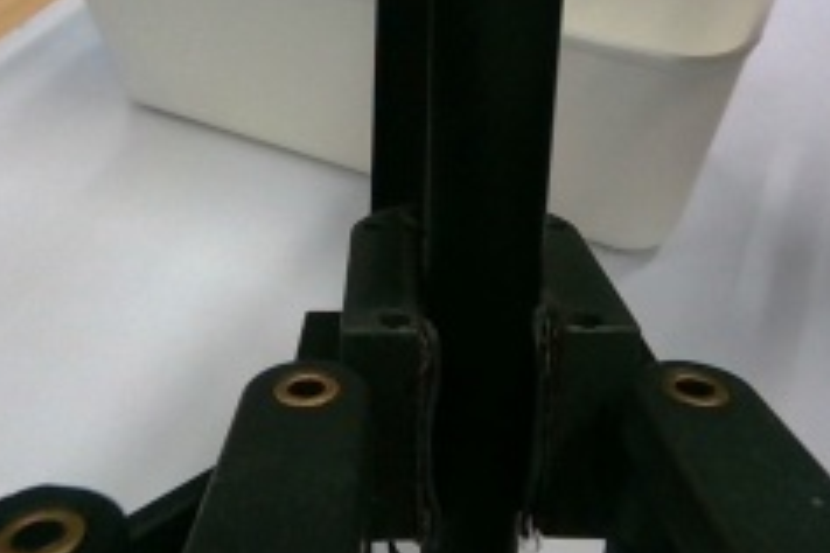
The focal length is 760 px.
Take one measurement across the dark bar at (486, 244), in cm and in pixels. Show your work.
True span ≈ 1.2 cm
Endpoints: (423, 242), (539, 246)
Span in pixels = √((539 − 423)² + (246 − 242)²) = 116 px
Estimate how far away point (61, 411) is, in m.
0.26
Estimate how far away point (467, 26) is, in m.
0.07
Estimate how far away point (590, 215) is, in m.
0.28
